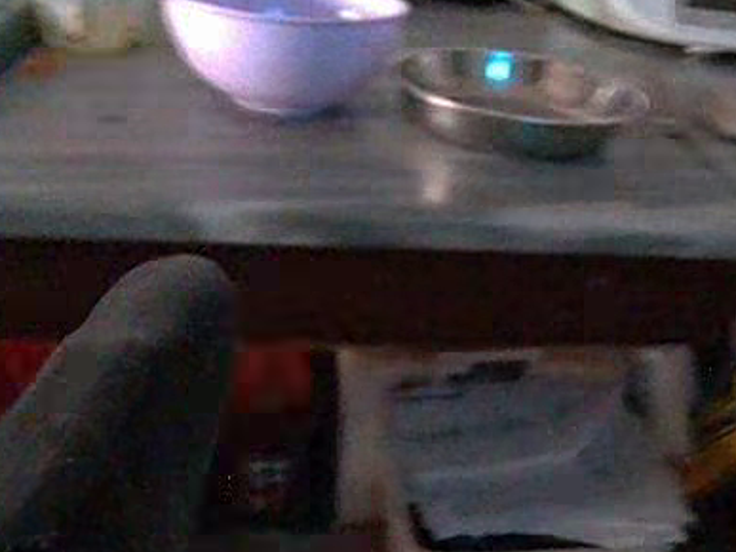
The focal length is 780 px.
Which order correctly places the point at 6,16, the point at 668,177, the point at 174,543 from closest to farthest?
the point at 174,543 < the point at 668,177 < the point at 6,16

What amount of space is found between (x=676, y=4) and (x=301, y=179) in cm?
51.3

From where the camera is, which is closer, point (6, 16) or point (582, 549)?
point (6, 16)

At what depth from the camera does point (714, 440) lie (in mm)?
975

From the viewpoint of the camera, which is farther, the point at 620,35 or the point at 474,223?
the point at 620,35

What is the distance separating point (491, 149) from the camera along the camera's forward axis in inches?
16.89

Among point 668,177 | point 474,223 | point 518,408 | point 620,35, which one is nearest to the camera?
point 474,223

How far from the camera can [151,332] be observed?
8.0 centimetres

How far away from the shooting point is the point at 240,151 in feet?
1.347

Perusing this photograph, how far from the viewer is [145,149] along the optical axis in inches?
15.89

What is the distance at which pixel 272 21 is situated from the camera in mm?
404

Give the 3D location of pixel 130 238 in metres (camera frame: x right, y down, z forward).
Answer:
(-0.104, -0.016, 0.352)

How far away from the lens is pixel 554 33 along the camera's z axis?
771 millimetres

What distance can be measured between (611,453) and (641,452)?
0.041m

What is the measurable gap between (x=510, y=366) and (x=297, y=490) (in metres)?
0.346

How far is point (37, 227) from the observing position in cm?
34.6

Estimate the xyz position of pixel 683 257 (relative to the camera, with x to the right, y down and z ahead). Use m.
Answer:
(0.160, -0.009, 0.378)

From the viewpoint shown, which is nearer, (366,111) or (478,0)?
(366,111)

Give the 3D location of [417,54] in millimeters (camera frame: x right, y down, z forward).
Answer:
(32, -142, 492)

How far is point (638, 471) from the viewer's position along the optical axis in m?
0.887

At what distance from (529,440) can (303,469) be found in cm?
33.1

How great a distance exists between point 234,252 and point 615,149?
24.1cm

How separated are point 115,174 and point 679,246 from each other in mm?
276
